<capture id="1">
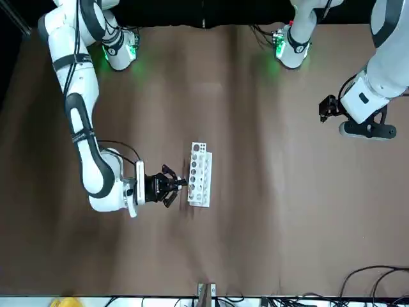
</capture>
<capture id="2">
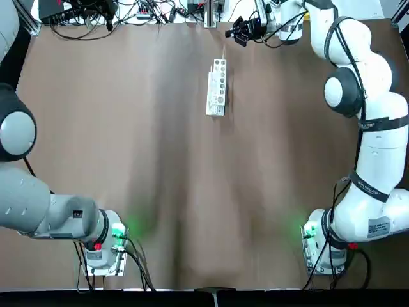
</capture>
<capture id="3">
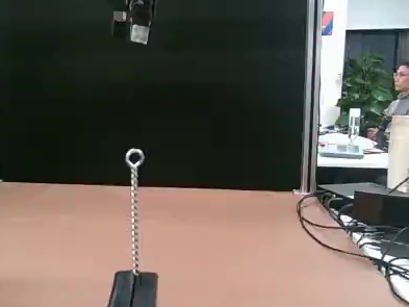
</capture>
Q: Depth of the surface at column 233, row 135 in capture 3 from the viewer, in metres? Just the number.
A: 1.40
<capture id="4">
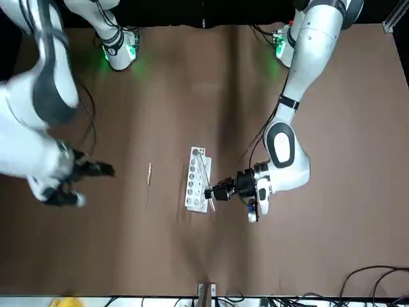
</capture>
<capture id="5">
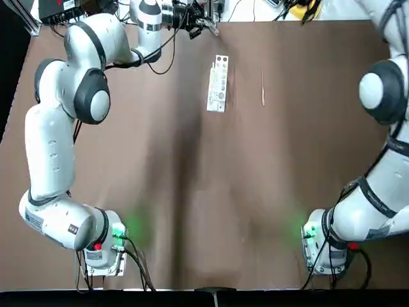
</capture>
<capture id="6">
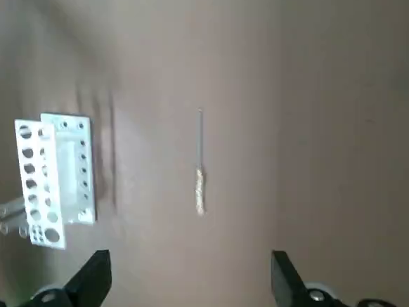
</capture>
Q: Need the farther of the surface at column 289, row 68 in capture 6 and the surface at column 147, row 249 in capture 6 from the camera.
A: surface at column 147, row 249 in capture 6
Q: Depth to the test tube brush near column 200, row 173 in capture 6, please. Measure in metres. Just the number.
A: 0.49
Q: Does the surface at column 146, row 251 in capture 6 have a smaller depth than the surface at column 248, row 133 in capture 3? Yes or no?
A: yes
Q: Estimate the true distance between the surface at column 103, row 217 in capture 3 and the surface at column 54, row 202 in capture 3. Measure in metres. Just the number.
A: 0.23
